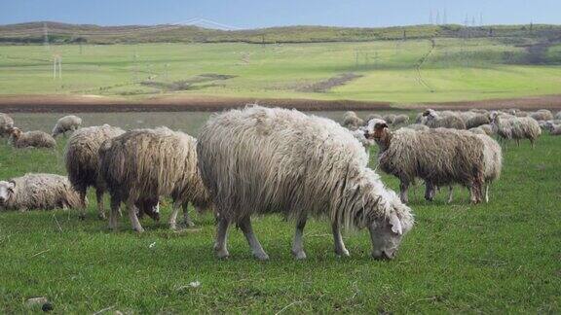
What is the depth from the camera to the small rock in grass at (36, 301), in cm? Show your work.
Edge pixels: (25, 303), (48, 301)
True size across the line of sight ~ 26.2 cm
Size in the image = sqrt((48 - 25)**2 + (303 - 301)**2) = 23 px
Focal length ~ 740 px
Depth = focal length * true size / size in the image = 740 * 26.2 / 23 = 843.0 cm
